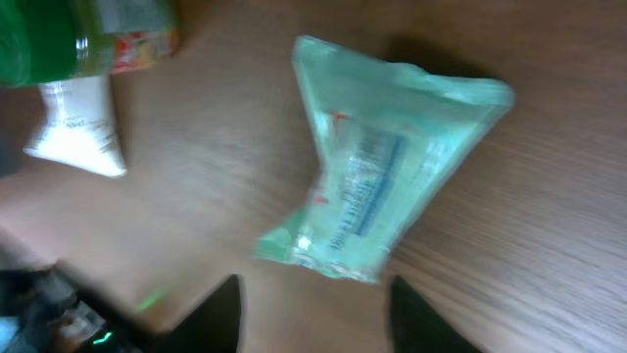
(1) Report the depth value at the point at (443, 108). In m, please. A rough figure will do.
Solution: 0.13 m.
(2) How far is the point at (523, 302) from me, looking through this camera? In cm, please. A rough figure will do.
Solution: Maybe 16 cm.
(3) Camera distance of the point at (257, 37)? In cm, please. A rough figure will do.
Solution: About 17 cm.
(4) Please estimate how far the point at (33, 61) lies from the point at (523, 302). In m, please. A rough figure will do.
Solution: About 0.26 m, straight-line.
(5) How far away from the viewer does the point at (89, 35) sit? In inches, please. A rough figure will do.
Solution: Roughly 6 in from the viewpoint.
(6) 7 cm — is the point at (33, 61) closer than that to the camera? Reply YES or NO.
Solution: NO
